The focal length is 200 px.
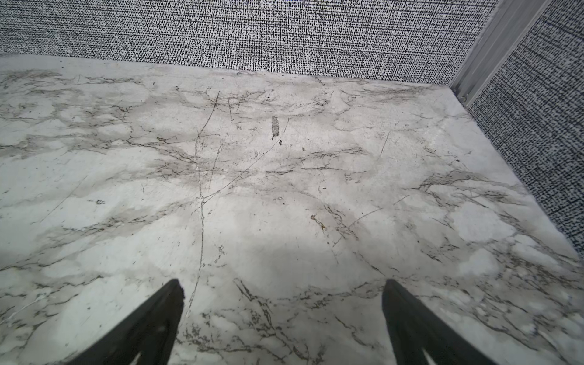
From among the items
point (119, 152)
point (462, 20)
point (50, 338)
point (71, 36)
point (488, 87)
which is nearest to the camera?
point (50, 338)

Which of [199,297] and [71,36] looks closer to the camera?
[199,297]

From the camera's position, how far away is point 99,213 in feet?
0.635

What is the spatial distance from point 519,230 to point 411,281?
0.424 feet

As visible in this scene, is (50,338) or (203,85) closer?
(50,338)

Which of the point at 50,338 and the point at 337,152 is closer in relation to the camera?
the point at 50,338

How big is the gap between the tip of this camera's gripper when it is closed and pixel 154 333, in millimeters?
50

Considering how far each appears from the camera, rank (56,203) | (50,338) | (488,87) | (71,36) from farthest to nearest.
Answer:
(71,36), (488,87), (56,203), (50,338)

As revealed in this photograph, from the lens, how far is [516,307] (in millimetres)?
156

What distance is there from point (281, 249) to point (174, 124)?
21.7 centimetres

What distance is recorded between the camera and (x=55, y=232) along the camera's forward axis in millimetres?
182

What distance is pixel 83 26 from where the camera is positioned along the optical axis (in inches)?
15.40

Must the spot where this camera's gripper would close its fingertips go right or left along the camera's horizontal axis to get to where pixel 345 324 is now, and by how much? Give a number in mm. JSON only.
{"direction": "right", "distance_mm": 46}

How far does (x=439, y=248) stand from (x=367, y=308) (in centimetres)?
8.8

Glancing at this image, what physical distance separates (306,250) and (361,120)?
200 mm

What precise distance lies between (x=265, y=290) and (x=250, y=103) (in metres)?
0.245

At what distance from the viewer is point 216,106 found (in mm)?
306

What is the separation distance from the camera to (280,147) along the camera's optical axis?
0.836 ft

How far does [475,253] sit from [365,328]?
122 millimetres

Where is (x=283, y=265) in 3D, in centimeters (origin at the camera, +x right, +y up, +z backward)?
(0.0, -7.0, -16.9)

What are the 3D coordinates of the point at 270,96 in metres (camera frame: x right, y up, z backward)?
(-0.021, 0.117, -0.323)

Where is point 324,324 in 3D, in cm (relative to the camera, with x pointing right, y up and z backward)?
(2.9, -10.0, -14.6)

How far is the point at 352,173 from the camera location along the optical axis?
0.232m

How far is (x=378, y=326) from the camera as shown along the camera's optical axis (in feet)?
0.479

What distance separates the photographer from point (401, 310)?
8.2cm

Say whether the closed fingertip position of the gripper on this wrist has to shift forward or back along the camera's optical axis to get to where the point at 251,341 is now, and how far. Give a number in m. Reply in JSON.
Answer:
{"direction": "forward", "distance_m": 0.045}

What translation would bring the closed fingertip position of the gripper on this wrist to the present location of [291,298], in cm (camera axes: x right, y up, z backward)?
(0.7, -3.7, -6.1)
